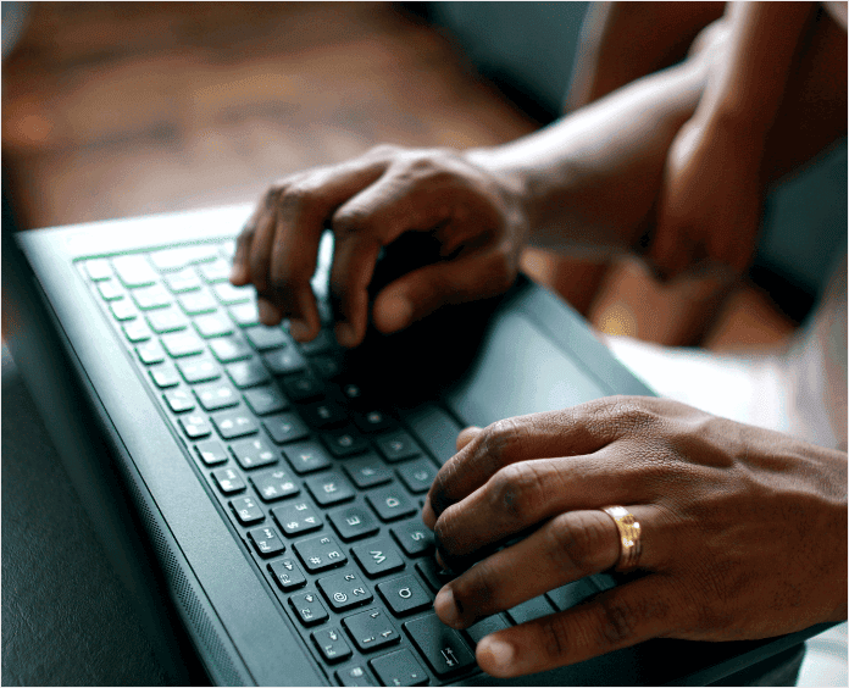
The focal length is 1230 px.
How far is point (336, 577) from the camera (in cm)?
41.7
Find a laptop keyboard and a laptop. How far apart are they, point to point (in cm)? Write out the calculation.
Laptop keyboard: pixel (303, 467), depth ~ 45.6 cm
Laptop: pixel (295, 455), depth ~ 46.1 cm
Difference across the image ~ 0.5 cm
Depth difference = 46.1 - 45.6 = 0.5 cm
Total distance = sqrt(difference across the image**2 + depth difference**2) = sqrt(0.5**2 + 0.5**2) = 0.7 cm
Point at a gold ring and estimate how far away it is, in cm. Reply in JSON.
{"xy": [626, 538], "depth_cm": 41.3}
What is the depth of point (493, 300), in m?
0.58
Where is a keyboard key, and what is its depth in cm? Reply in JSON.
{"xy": [439, 644], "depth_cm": 40.3}
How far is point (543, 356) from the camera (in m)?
0.54
